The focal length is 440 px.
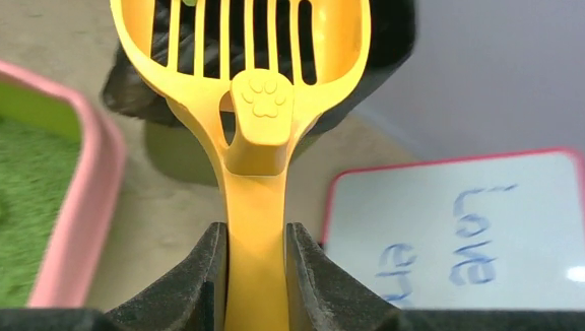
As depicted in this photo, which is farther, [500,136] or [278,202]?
[500,136]

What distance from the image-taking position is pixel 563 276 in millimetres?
442

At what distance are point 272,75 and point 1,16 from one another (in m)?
0.62

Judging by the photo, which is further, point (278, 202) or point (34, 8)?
point (34, 8)

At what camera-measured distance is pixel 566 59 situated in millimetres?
549

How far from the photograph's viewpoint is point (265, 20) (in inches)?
7.65

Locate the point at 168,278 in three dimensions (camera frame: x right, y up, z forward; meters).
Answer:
(-0.027, -0.024, 0.092)

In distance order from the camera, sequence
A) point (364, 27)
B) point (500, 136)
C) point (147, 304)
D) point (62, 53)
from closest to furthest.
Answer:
point (147, 304) < point (364, 27) < point (62, 53) < point (500, 136)

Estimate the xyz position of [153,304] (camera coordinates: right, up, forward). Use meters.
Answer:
(-0.025, -0.025, 0.077)

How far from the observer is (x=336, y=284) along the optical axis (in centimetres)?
9.1

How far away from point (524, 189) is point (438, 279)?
0.14 meters

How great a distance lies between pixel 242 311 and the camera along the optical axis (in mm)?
128

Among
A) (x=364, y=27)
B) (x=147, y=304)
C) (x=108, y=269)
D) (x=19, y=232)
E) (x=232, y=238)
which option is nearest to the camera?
(x=147, y=304)

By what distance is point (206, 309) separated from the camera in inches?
3.46

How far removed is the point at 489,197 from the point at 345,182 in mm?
188

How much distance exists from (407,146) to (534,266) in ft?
1.07

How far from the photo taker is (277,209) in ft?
0.46

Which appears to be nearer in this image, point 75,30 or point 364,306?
point 364,306

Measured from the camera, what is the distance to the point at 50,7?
62.1 cm

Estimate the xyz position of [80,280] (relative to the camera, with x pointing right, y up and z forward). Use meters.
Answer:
(-0.202, -0.110, 0.402)

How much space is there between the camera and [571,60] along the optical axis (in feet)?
1.79

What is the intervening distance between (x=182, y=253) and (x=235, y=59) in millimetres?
408

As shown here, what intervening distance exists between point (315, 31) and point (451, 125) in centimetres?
55.1
